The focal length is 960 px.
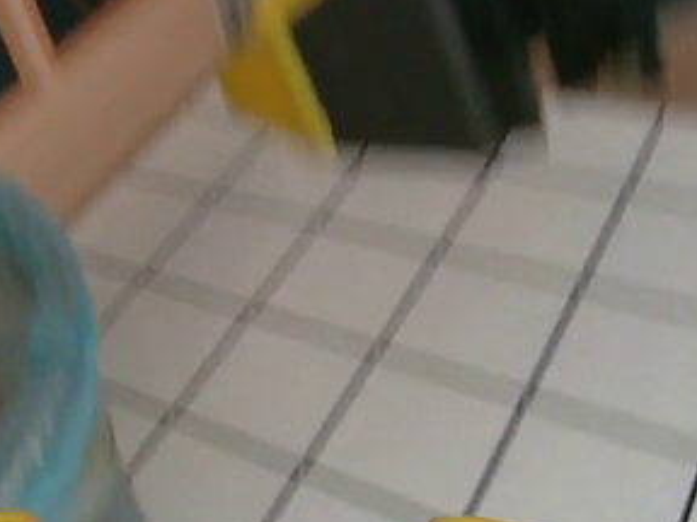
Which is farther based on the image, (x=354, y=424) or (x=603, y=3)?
(x=354, y=424)

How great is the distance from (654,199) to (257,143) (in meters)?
0.322

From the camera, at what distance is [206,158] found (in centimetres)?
82.6

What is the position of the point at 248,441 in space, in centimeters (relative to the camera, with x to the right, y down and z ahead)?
(-6.4, 11.3, 60.3)

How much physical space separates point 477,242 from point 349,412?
168mm

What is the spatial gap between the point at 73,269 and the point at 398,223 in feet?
1.402

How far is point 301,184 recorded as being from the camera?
0.781 m

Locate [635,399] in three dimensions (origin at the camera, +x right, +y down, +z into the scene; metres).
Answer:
(0.164, 0.080, 0.589)

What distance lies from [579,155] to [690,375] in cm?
21.6

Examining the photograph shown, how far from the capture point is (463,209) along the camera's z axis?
729 millimetres

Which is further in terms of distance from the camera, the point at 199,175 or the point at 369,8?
the point at 199,175

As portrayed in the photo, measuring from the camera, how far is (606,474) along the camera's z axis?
55.6cm

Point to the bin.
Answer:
(27,286)

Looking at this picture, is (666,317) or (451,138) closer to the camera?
(451,138)

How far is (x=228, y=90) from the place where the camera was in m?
0.238

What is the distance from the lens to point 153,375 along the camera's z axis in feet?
2.149

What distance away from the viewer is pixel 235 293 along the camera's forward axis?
701 mm

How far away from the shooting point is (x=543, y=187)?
733 millimetres
